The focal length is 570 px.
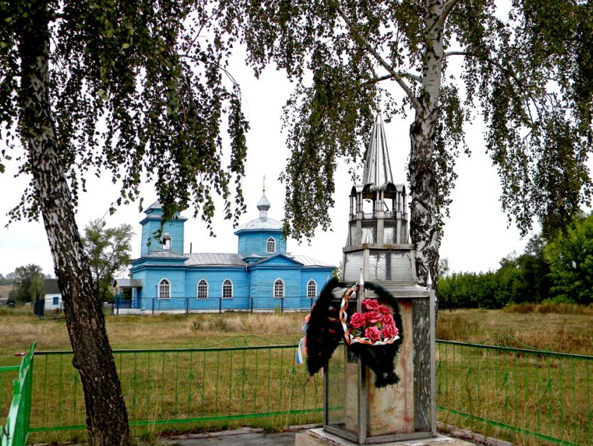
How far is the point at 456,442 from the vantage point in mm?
4795

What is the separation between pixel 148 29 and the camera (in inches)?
200

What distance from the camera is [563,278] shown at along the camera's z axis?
3544cm

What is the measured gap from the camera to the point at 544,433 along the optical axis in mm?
7065

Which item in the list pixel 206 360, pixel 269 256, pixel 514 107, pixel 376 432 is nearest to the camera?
pixel 376 432

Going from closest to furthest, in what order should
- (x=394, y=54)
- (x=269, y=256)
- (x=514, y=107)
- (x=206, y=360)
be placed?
(x=394, y=54), (x=514, y=107), (x=206, y=360), (x=269, y=256)

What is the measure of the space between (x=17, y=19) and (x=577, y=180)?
823cm

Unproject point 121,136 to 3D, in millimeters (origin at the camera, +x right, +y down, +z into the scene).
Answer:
(-2053, -1018, 6656)

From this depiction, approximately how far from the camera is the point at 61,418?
7877 millimetres

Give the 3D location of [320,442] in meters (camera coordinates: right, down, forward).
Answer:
(0.20, 1.87, 4.85)

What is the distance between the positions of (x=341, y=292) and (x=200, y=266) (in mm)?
35979

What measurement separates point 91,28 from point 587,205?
794 centimetres

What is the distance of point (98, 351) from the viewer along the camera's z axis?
5.61 meters

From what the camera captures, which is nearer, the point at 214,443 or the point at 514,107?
the point at 214,443

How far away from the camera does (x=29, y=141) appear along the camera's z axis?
18.0 ft

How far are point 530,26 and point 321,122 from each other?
366 cm

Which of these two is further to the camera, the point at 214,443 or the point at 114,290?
the point at 114,290

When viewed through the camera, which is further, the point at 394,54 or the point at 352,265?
the point at 394,54

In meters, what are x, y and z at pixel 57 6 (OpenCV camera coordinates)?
(-2.41, -2.18, 5.72)

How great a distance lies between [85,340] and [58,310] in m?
39.2

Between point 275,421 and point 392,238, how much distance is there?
346 centimetres

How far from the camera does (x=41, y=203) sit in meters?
5.57

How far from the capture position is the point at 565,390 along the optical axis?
9898 millimetres
